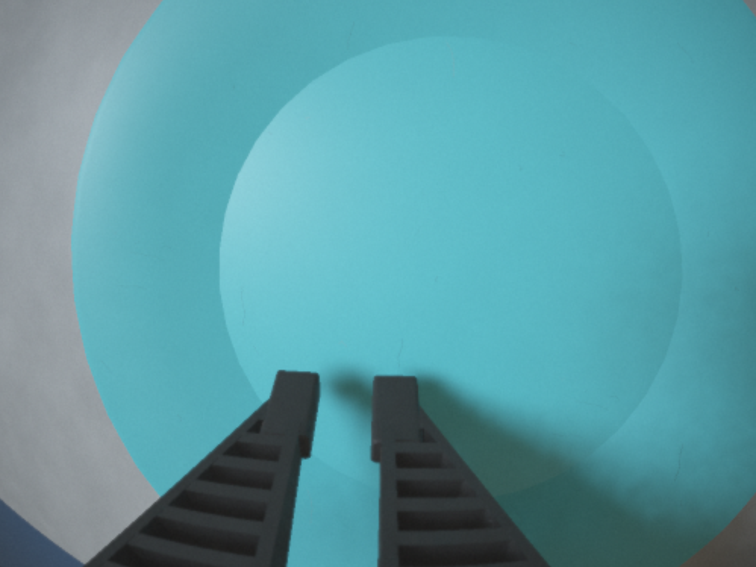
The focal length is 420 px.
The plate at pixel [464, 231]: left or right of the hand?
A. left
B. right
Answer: B. right
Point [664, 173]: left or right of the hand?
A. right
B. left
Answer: A. right
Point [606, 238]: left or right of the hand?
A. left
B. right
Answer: B. right
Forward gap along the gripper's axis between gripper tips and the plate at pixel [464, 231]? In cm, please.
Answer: 1.5 cm
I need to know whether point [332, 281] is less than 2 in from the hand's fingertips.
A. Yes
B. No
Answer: A. Yes
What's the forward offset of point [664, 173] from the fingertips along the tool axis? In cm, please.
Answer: 1.3 cm
